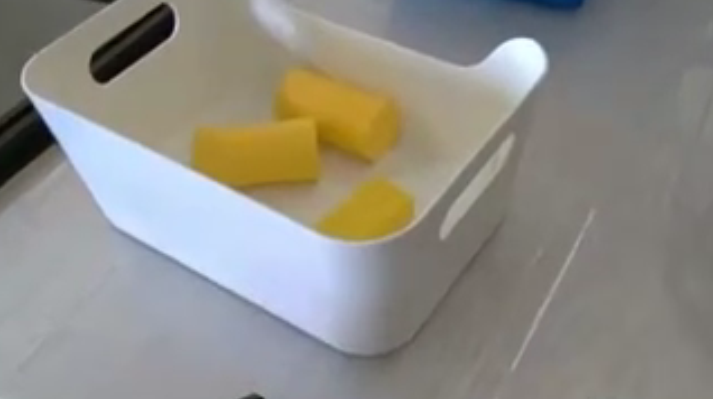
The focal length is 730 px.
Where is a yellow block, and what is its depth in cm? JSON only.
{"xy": [357, 117], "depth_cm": 36.0}
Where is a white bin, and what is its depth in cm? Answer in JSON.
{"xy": [353, 290], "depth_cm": 27.5}
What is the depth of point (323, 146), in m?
0.388
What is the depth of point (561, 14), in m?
0.469
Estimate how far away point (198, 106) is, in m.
0.388
